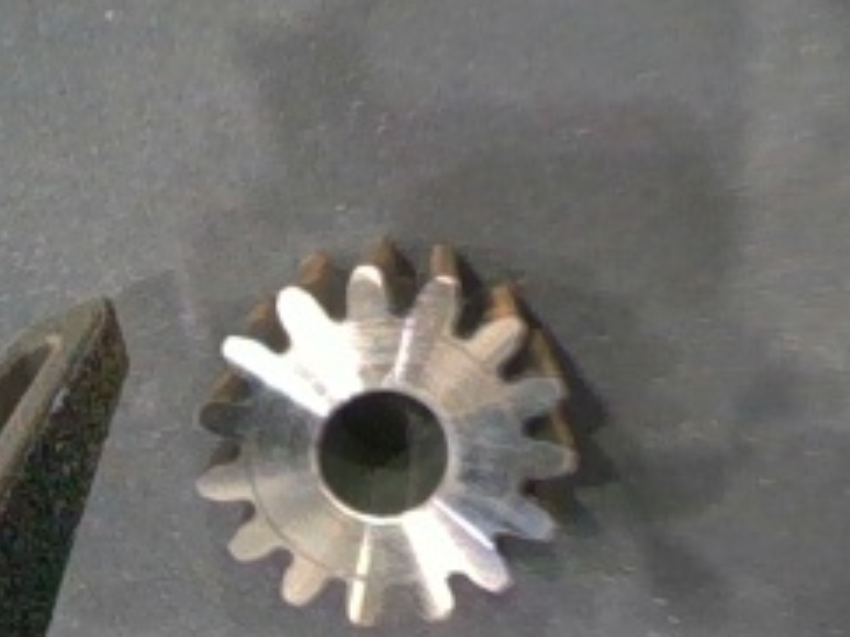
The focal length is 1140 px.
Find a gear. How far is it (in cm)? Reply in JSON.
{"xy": [379, 407], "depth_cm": 13.5}
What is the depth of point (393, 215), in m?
0.145
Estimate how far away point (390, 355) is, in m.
0.125
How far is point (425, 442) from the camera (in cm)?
13.2
